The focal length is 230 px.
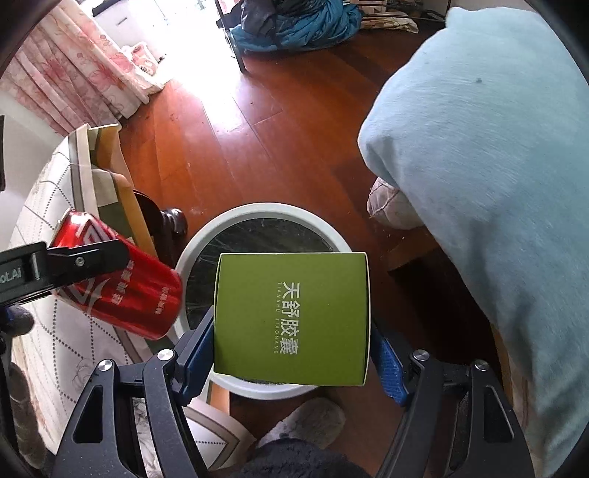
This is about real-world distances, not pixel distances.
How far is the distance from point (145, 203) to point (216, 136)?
348 millimetres

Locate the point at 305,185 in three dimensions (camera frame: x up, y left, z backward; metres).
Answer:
(0.162, -0.030, -0.564)

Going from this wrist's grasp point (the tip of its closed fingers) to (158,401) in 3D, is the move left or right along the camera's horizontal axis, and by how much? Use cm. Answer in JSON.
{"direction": "left", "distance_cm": 4.2}

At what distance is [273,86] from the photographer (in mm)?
677

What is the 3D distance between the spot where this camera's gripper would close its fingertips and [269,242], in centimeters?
22.0

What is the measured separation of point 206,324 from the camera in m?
0.094

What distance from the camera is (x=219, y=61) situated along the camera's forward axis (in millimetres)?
805

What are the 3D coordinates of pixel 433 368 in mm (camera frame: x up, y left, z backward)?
(-43, -49, -61)

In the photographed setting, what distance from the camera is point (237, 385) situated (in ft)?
0.770

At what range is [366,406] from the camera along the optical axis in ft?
1.385

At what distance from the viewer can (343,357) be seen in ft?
0.267

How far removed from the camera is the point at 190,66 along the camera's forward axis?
852 millimetres

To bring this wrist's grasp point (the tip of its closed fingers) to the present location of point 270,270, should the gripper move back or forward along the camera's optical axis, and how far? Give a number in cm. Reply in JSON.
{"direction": "back", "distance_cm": 3.1}

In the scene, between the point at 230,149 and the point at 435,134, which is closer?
the point at 435,134

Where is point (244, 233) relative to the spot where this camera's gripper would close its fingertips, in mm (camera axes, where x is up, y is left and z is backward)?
(57, 69, -180)

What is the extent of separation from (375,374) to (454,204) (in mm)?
493

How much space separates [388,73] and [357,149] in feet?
1.451

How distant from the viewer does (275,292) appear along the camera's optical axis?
0.095 metres

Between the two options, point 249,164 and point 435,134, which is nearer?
point 435,134

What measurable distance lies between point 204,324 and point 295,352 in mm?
43

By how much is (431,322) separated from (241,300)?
20.16 inches

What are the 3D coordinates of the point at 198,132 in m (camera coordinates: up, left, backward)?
(0.414, 0.341, -0.680)

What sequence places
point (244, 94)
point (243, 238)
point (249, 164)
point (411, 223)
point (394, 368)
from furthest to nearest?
point (244, 94), point (249, 164), point (243, 238), point (411, 223), point (394, 368)

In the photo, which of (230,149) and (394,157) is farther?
(230,149)

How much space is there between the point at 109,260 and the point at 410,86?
18.1cm

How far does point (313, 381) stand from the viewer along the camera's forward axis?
8.0cm

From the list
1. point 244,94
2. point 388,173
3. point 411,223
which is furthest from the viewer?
point 244,94
